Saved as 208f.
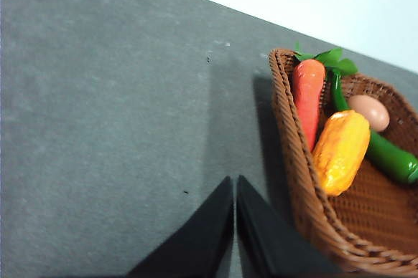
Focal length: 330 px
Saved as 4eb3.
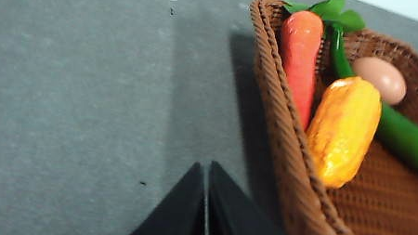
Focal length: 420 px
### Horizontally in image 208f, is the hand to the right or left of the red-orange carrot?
left

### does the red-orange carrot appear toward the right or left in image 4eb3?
right

